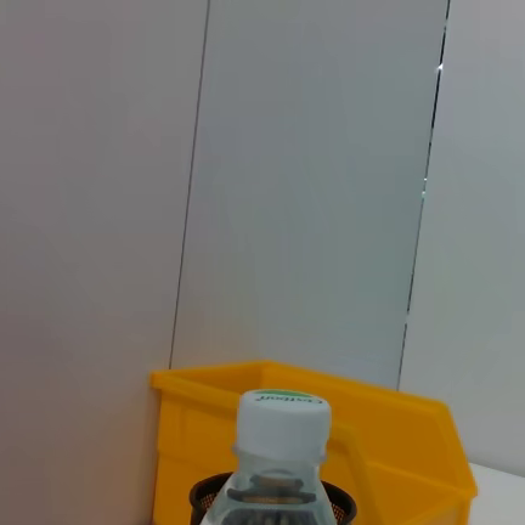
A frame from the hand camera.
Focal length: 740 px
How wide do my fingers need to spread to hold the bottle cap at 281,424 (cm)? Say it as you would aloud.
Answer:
Three centimetres.
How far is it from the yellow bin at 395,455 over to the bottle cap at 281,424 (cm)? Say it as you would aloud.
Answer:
Thirty-seven centimetres.
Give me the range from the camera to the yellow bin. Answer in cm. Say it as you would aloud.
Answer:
Fifty-nine centimetres.
